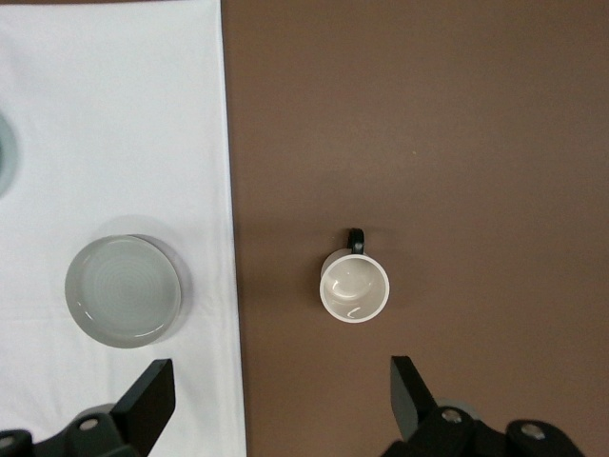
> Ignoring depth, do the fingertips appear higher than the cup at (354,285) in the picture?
no
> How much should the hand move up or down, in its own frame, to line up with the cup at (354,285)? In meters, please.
down: 0.076 m
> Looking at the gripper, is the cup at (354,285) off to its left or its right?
right
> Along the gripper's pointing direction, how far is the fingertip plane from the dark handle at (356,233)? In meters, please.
0.387 m
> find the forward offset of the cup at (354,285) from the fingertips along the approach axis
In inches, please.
16.3 in
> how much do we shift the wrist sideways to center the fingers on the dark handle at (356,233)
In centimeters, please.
right: 8.8 cm
